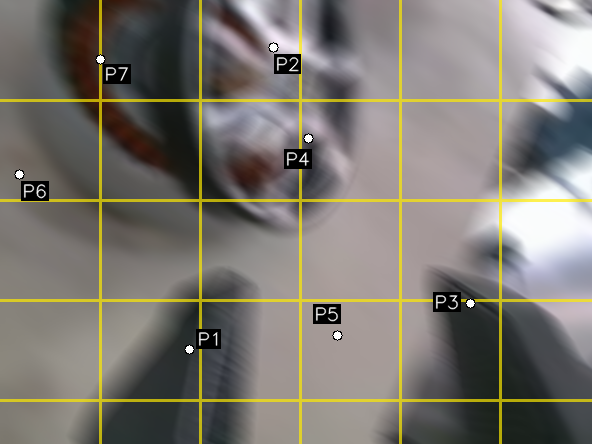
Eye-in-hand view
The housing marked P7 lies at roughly one hundred sixty-seven millimetres from the camera.
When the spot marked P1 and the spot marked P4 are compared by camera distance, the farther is the spot marked P4.
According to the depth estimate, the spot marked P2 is one hundred sixty-six millimetres from the camera.
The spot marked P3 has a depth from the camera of eighty-seven millimetres.
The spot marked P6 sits one hundred sixty-seven millimetres from the camera.
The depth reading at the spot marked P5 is two hundred eight millimetres.
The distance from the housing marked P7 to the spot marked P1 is one hundred twenty-one millimetres.
